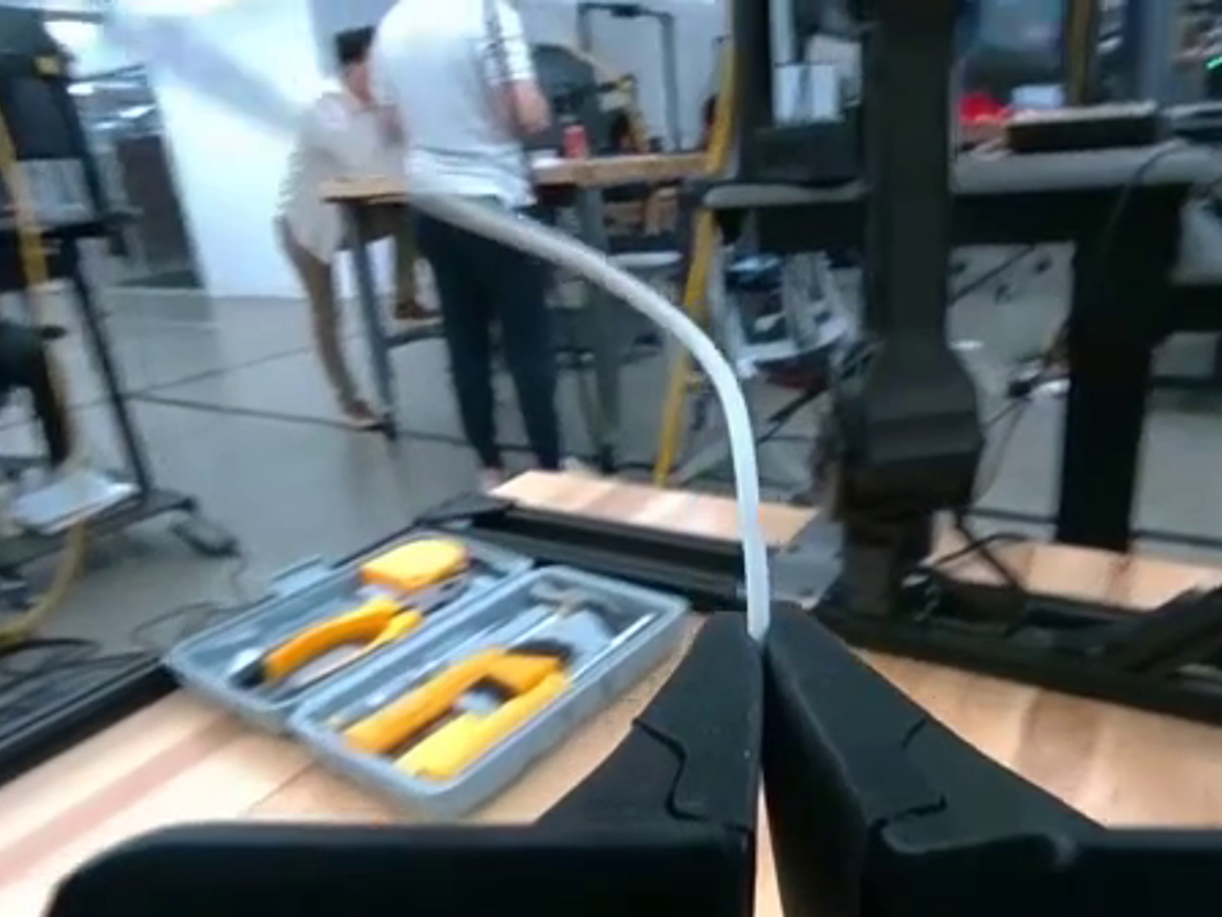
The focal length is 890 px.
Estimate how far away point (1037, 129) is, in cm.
108.5
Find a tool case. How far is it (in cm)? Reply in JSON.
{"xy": [571, 615], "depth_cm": 55.3}
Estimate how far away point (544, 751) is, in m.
0.452
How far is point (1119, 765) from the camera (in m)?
0.416
